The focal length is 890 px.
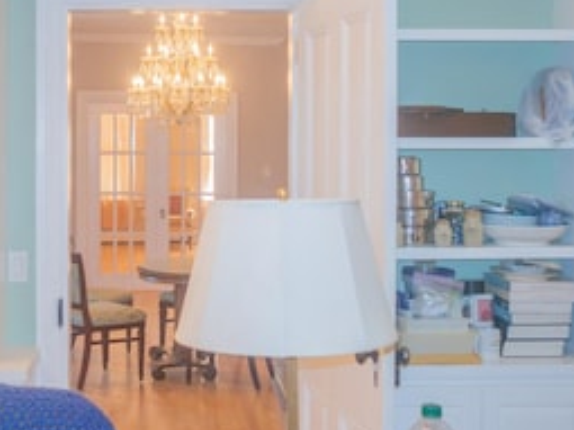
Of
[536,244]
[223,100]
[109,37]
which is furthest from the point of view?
[109,37]

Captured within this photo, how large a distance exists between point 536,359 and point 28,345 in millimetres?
1793

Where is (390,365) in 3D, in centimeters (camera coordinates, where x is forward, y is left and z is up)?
(261, -28, -42)

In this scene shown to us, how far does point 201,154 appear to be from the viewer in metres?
8.97

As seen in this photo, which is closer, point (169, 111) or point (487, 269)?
point (487, 269)

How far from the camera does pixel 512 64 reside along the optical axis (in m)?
3.40

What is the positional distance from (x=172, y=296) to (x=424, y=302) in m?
3.33

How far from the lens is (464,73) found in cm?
338

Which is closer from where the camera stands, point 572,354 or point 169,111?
point 572,354

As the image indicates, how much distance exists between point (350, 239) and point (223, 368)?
4.74m

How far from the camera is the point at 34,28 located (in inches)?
128

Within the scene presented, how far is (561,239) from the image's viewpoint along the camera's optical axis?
3.21 metres

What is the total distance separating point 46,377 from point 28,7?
1.39 meters

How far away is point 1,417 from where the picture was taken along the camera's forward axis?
1.33m

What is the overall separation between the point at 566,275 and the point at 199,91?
12.6ft

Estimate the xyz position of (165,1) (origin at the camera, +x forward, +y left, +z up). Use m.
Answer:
(3.31, 0.46, 0.81)

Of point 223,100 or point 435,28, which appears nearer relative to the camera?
point 435,28

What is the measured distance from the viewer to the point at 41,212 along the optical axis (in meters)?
3.29

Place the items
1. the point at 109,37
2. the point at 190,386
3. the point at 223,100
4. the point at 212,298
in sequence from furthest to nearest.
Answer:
the point at 109,37, the point at 223,100, the point at 190,386, the point at 212,298

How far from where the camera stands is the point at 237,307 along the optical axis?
159 cm

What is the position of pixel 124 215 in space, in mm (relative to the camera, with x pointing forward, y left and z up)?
(8875, 1636, -1)

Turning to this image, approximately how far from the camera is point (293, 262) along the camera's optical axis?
5.20 feet

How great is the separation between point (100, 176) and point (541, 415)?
21.0ft
